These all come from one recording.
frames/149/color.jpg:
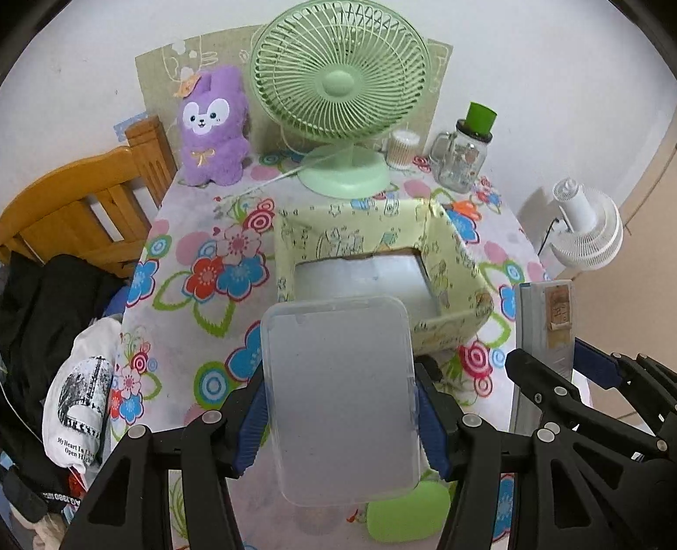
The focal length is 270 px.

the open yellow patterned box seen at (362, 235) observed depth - 32.2 centimeters
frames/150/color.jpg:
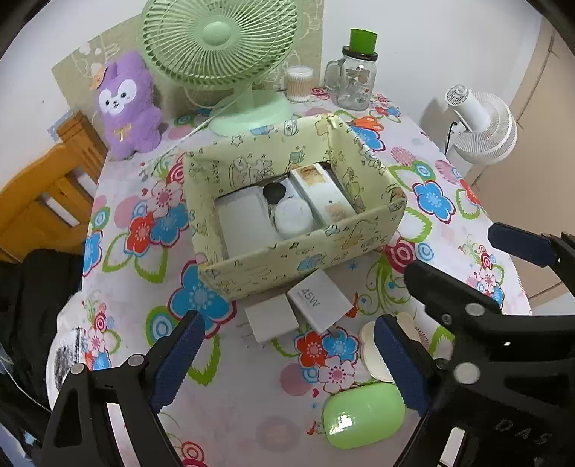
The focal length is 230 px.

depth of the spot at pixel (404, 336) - 8.2 centimeters
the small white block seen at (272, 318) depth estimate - 21.8 centimeters
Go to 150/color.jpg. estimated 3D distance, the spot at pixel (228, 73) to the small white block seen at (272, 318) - 31.4 centimeters
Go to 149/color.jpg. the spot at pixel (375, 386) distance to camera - 8.9 centimeters
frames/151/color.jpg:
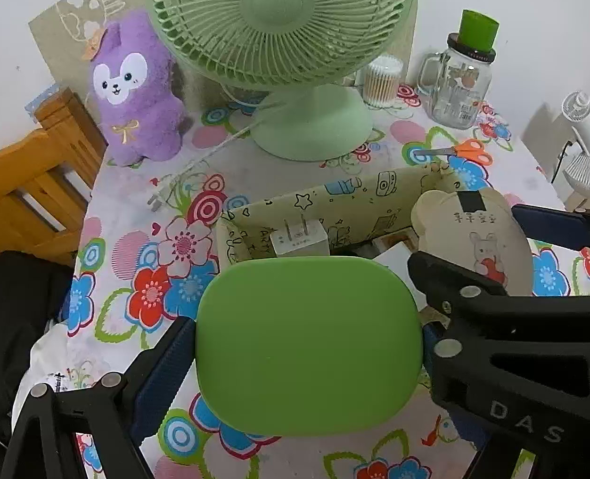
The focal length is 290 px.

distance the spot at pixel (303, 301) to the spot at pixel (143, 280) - 25.3 centimeters
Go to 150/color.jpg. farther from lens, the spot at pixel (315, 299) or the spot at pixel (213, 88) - The spot at pixel (213, 88)
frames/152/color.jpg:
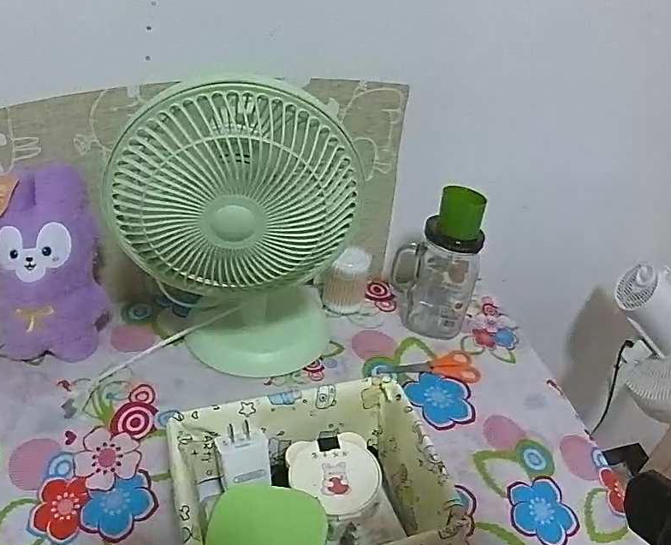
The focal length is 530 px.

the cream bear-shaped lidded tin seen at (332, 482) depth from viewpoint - 38.1 centimeters
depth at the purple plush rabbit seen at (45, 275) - 50.4 centimeters
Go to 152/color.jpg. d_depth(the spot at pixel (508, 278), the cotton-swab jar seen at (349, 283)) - 19.3 centimeters
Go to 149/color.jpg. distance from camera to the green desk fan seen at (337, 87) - 24.7 centimeters
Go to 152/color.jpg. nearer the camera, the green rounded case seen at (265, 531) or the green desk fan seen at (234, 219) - The green rounded case
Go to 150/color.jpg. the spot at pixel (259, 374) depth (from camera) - 20.9 centimeters
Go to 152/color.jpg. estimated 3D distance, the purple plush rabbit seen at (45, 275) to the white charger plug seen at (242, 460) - 30.6 centimeters
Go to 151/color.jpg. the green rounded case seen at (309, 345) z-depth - 10.2 centimeters
